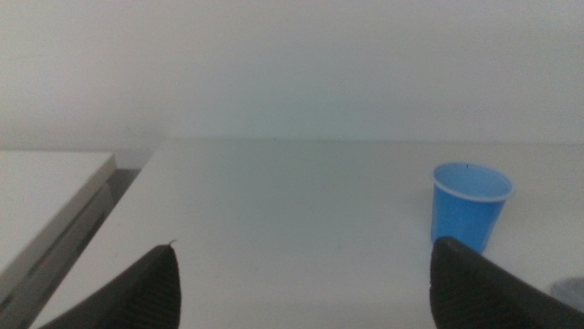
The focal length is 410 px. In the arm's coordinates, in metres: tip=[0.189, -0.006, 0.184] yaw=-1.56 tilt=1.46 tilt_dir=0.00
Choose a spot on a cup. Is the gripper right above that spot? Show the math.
Cup: pixel (469, 206)
Going straight down, the gripper lands: below the picture
Error right in the picture ≈ 0.155 m
Error up in the picture ≈ 0.209 m
Picture right, in the arm's axes = (cos(yaw), sin(yaw)) = (cos(-1.56), sin(-1.56)) = (0.011, -1.000)
Picture up, in the arm's axes = (-sin(yaw), cos(yaw)) = (1.000, 0.011)
Move = error right * picture right + error up * picture up = 0.155 * (0.011, -1.000) + 0.209 * (1.000, 0.011) = (0.211, -0.153) m
Goal = tip + move = (0.189, -0.006) + (0.211, -0.153) = (0.400, -0.159) m
Distance to move = sqrt(0.211^2 + (-0.153)^2) = 0.261 m
Lined up (within 0.02 m)? 0.261 >= 0.02, so no
